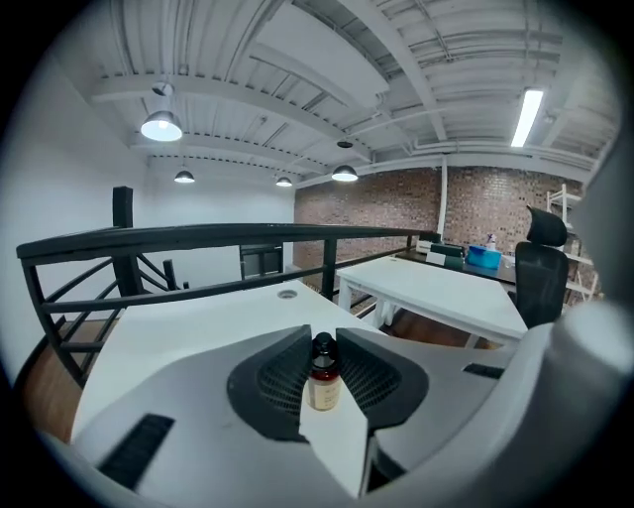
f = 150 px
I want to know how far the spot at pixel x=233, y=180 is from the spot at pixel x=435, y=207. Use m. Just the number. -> 6.04
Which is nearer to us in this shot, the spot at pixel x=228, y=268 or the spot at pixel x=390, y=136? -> spot at pixel x=390, y=136
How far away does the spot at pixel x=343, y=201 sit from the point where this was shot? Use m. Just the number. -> 4.64
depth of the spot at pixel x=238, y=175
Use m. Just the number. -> 4.64
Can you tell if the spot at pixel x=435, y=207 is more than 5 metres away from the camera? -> no
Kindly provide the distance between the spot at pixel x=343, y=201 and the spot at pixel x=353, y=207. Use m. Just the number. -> 0.45
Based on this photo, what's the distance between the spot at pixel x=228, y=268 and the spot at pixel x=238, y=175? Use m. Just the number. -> 3.37
